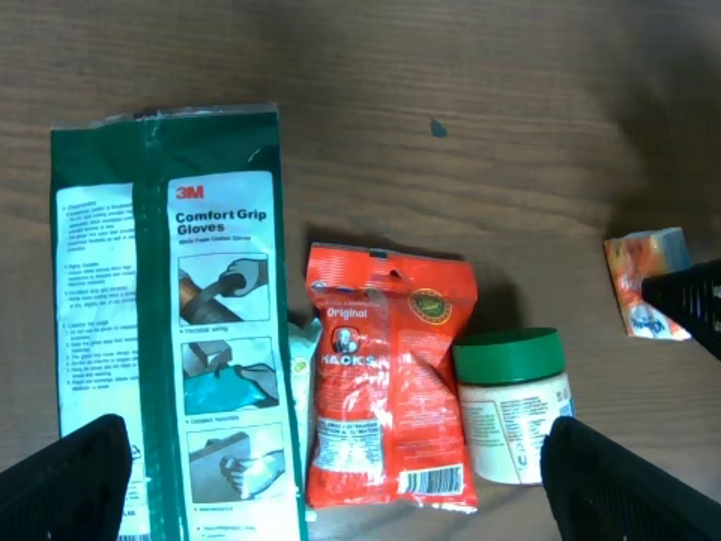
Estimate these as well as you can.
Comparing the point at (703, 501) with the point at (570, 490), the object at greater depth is the point at (570, 490).
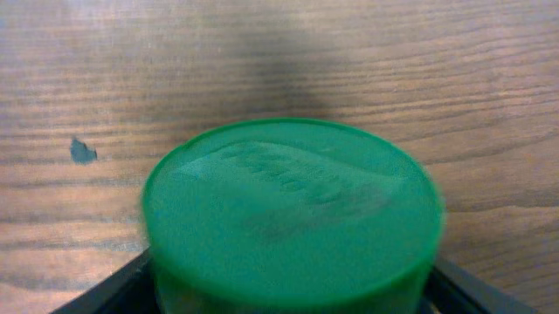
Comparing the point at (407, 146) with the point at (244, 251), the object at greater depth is the point at (407, 146).
